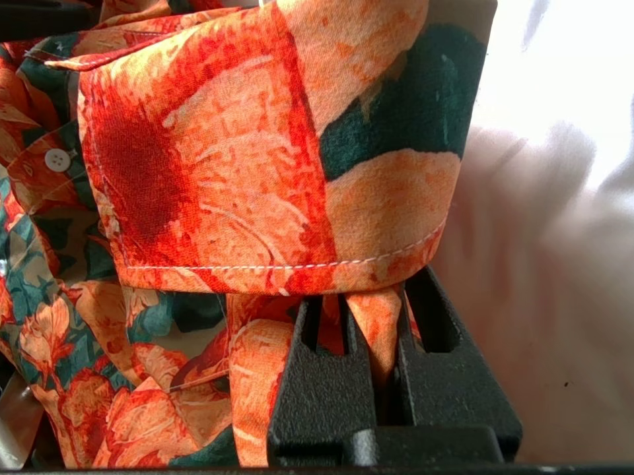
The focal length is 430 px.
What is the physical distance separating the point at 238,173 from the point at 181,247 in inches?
1.09

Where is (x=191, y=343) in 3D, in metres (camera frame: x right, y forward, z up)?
(-0.067, 0.232, -0.057)

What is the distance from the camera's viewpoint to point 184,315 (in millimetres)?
232

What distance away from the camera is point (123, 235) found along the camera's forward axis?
0.116 metres

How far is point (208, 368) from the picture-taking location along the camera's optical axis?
0.222m

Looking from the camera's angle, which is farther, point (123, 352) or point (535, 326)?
point (123, 352)

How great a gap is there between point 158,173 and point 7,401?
0.352 m

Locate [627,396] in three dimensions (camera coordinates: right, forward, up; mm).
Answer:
(124, 163, -63)

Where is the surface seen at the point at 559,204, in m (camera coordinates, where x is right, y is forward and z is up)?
(0.098, 0.168, 0.013)

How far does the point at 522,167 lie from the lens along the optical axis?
6.89 inches

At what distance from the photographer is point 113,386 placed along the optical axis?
28.3 cm

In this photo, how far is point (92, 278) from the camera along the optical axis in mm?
277

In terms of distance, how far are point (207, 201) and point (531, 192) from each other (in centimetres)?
13.8

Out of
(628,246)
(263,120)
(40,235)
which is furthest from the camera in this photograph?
(40,235)

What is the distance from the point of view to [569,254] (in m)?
0.170

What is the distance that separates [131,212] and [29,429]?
324mm

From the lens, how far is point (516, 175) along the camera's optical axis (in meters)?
0.176

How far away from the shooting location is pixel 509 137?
0.587ft

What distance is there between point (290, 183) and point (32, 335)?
31.4 centimetres

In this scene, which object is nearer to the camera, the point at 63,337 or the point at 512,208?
the point at 512,208

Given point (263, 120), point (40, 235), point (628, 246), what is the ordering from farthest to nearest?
point (40, 235), point (628, 246), point (263, 120)

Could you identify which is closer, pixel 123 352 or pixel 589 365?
pixel 589 365
